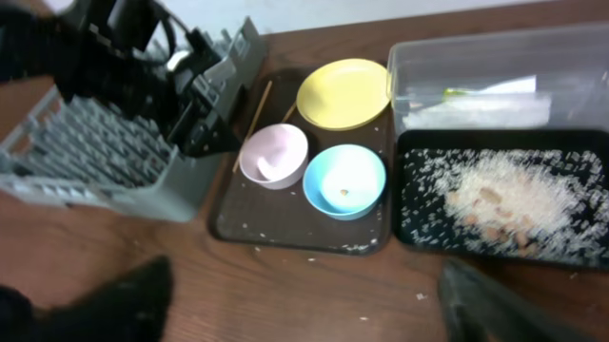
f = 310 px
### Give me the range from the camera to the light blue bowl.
approx. 0.492 m

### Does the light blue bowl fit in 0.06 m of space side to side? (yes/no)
no

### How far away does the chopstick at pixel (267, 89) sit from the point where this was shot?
approx. 0.681 m

